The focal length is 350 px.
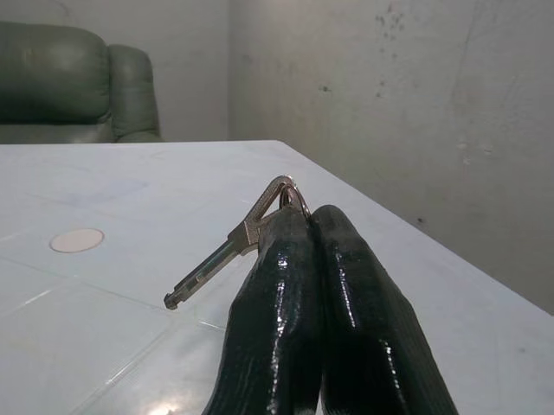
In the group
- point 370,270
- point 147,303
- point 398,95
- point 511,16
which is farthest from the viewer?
point 398,95

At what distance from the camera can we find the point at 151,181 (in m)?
0.572

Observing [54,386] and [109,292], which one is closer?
[54,386]

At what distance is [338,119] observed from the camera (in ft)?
2.717

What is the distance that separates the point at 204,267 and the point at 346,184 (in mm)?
515

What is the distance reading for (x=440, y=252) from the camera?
0.407 m

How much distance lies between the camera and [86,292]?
311 millimetres

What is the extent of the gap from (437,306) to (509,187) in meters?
0.249

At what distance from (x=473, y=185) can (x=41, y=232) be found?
0.568 metres

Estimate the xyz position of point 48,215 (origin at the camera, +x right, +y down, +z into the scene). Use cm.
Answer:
(-27.8, 1.5, 43.4)

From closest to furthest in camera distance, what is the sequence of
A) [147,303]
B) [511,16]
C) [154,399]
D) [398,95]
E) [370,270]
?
1. [370,270]
2. [154,399]
3. [147,303]
4. [511,16]
5. [398,95]

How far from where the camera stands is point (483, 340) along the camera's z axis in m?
0.281

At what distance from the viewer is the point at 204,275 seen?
5.29 inches

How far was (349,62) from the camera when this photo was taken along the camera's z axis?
0.786 m

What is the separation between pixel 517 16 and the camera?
438 millimetres

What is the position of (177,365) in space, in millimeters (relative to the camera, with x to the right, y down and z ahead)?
(-69, 112, 245)

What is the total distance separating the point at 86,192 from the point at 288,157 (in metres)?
0.410

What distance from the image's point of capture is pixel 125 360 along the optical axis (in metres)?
0.246

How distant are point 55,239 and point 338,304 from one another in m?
0.411

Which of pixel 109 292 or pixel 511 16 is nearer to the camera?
pixel 109 292

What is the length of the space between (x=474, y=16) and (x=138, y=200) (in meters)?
0.531

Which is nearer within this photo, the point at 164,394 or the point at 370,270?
the point at 370,270

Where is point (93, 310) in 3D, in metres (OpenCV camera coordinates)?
(-0.150, 0.088, 0.291)
